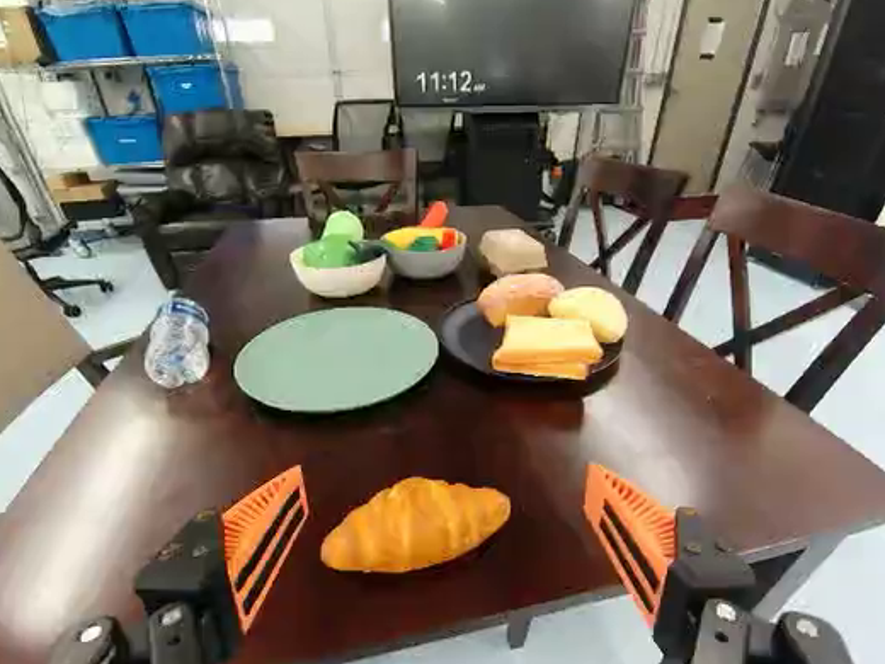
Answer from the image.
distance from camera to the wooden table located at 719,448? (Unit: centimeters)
40.1

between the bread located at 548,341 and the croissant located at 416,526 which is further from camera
bread

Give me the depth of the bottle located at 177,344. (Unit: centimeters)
48.0

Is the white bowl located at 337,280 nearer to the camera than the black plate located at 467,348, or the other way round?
black plate

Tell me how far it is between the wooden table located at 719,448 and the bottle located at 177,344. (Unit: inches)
23.7

